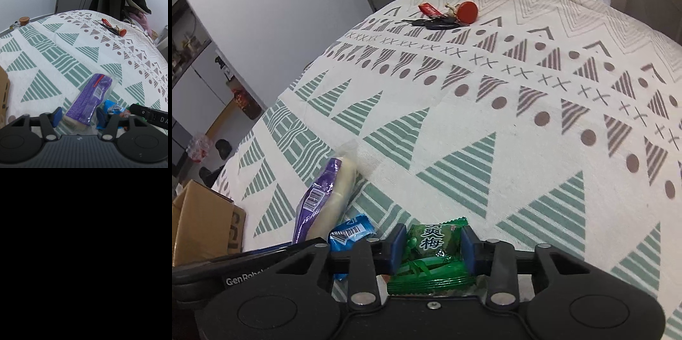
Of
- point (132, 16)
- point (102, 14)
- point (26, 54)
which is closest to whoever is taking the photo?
point (26, 54)

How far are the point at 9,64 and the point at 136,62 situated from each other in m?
0.38

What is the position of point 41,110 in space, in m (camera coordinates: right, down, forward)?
(-0.071, 0.045, 0.146)

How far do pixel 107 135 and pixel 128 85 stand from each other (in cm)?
19.3

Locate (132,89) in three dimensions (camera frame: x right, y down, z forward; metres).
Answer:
(0.123, 0.013, 0.222)

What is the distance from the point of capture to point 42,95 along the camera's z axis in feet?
0.53

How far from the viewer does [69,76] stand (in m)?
0.20

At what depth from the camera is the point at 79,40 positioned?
26.8 centimetres

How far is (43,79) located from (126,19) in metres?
0.72

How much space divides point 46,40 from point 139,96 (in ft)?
0.96

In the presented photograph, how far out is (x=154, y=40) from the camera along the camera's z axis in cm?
62.4

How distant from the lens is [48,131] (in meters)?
0.07

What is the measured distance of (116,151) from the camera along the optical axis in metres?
0.04

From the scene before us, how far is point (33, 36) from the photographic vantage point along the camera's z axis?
0.24 meters

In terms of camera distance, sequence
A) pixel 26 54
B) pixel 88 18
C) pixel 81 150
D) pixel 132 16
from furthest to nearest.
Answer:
1. pixel 132 16
2. pixel 88 18
3. pixel 26 54
4. pixel 81 150

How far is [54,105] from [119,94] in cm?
13.6

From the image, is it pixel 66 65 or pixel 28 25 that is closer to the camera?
pixel 66 65

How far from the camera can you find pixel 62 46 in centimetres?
23.8

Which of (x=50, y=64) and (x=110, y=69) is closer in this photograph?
(x=50, y=64)

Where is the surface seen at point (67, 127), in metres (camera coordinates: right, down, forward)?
(-0.026, 0.070, 0.143)

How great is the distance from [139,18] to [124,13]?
5.75 inches

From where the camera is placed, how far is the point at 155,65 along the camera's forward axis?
335mm

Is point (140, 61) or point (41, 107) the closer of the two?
point (41, 107)
